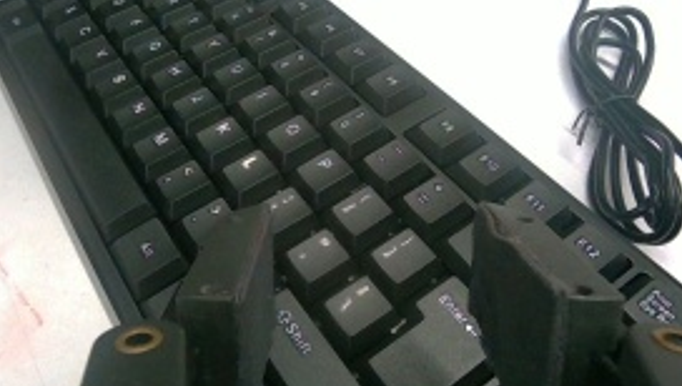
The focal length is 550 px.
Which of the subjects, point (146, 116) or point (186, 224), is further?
point (146, 116)

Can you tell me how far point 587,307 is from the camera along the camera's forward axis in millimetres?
69

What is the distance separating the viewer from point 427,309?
13.9 centimetres

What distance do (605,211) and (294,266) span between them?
104mm

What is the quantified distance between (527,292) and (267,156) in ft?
0.383

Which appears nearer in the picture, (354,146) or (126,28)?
(354,146)

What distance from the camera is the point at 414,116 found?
186 millimetres

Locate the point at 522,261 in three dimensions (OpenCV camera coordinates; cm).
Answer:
(2.6, 1.0, 8.0)

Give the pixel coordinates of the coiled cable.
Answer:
(623, 131)

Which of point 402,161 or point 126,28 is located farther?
point 126,28

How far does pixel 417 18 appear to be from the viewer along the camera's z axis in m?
0.253

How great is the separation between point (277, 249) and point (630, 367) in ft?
0.344

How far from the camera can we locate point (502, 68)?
23.1 cm

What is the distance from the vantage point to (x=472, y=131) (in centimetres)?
17.7

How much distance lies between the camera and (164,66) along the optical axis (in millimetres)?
204

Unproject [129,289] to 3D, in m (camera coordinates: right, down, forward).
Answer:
(-0.060, 0.027, 0.152)

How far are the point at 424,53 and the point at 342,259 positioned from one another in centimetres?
12.3

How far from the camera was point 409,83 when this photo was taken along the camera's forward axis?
0.626 feet

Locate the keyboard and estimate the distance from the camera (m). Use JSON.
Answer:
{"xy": [209, 106], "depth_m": 0.189}
